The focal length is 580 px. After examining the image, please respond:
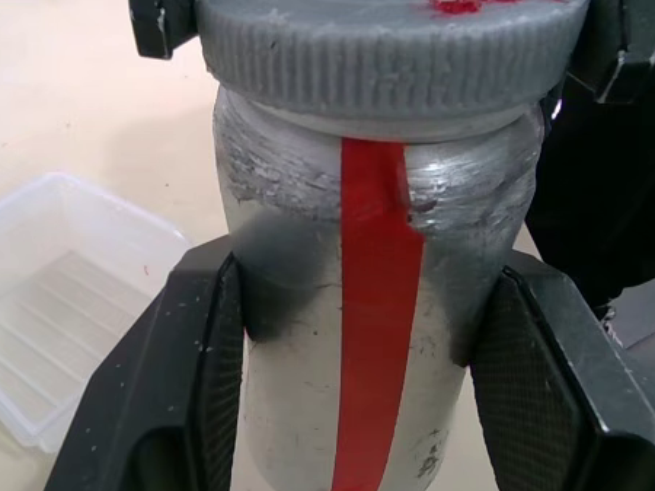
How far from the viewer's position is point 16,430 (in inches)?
8.77

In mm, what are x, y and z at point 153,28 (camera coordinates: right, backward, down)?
(-19, -62, -24)

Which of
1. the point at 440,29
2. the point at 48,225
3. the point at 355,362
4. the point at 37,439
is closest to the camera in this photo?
the point at 440,29

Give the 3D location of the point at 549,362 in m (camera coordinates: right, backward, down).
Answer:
(0.025, -0.067, 0.013)

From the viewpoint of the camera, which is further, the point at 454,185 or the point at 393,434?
the point at 393,434

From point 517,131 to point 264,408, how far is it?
62mm

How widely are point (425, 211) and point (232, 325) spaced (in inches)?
1.28

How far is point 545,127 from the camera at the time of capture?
7.4cm

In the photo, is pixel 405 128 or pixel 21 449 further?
pixel 21 449

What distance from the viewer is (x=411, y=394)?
8.7 centimetres

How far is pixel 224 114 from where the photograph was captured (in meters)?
0.07

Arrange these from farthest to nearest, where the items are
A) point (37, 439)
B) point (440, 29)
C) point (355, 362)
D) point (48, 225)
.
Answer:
point (48, 225)
point (37, 439)
point (355, 362)
point (440, 29)

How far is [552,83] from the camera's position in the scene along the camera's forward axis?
6.4cm

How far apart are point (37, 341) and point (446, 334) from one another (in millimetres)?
236

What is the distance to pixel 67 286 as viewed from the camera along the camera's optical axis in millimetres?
287

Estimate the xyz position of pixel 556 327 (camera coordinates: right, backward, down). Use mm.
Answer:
(27, -70, 10)

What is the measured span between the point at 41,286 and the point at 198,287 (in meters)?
0.24

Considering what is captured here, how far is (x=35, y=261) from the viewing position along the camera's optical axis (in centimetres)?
29.7

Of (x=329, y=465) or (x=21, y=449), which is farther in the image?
(x=21, y=449)

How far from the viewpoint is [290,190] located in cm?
6.6

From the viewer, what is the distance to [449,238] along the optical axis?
0.222ft

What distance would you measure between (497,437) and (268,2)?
65 mm
